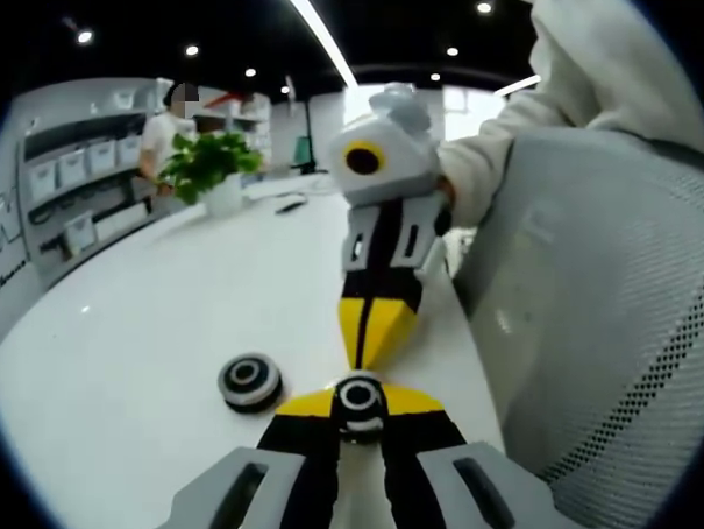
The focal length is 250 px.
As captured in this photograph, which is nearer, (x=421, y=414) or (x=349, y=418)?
(x=421, y=414)

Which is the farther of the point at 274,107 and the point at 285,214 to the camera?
the point at 274,107

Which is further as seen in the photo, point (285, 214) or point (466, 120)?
point (466, 120)

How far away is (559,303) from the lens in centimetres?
12.7

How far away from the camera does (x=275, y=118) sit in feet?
14.62

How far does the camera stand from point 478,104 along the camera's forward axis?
3924 millimetres

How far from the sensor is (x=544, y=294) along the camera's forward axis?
0.474 ft

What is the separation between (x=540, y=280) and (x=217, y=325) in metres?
0.29

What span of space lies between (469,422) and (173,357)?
0.23 m

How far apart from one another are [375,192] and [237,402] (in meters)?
0.17

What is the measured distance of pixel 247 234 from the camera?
0.48 meters

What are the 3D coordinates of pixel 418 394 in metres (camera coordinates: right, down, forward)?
(0.029, 0.056, 0.095)

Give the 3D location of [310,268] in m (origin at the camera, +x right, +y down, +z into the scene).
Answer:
(-0.052, 0.005, 0.308)

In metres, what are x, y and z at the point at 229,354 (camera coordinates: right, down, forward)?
(-0.099, 0.072, 0.173)

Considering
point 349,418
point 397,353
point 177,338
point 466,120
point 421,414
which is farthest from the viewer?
point 466,120

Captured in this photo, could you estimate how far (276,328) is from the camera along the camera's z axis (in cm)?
20.4

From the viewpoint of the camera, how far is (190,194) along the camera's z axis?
0.63 meters

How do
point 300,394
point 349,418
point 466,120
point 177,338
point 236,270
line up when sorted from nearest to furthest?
point 349,418, point 300,394, point 177,338, point 236,270, point 466,120

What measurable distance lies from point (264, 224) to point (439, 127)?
16.666 feet

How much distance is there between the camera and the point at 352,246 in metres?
0.19

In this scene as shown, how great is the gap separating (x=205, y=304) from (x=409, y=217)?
23.2 centimetres

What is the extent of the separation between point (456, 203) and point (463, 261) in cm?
7.8

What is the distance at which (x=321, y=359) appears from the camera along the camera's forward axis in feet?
0.55
